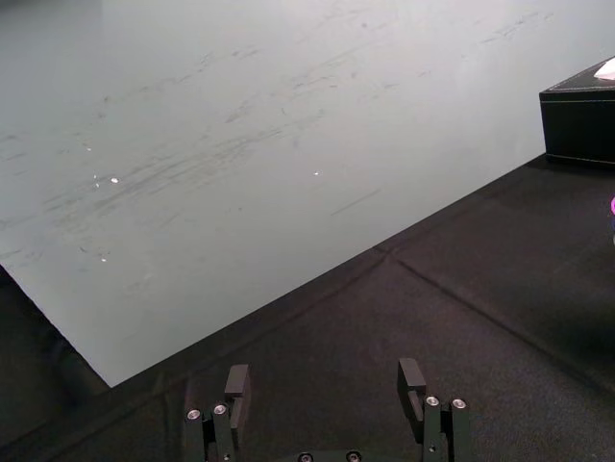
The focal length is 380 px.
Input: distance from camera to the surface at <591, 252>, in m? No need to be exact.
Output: Around 0.35 m.
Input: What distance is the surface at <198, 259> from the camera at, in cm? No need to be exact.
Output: Around 66 cm.
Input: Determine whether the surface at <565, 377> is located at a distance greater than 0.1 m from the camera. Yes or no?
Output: Yes.
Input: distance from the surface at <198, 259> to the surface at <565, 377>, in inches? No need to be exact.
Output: Around 22 in.
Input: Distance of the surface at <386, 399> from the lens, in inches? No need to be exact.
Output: Around 13 in.
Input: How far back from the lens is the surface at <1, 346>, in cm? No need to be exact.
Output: Around 56 cm.
